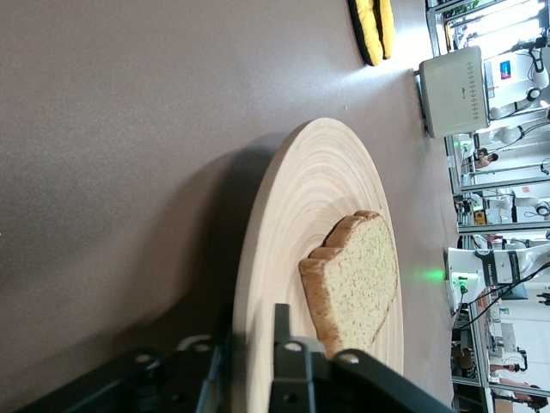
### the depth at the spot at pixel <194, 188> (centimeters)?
19.0

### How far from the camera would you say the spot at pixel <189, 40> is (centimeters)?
20.1

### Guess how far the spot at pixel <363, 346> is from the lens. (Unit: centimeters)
27.6

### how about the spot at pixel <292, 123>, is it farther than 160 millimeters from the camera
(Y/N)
Y

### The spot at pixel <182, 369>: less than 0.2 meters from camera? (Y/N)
Y

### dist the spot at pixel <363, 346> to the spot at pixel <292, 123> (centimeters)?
20.1

